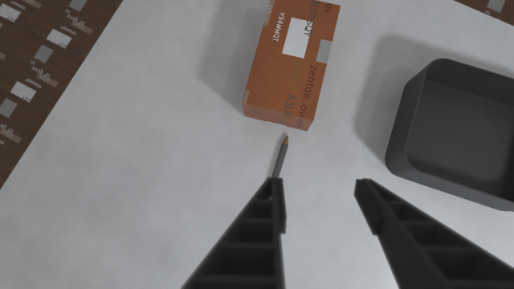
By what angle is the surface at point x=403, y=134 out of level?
90 degrees

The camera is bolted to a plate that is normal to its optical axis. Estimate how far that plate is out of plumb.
80 degrees

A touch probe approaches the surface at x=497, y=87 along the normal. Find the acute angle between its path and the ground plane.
0 degrees

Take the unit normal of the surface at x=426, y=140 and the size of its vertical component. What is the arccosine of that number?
0 degrees

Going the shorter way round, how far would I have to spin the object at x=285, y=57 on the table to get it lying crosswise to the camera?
75 degrees

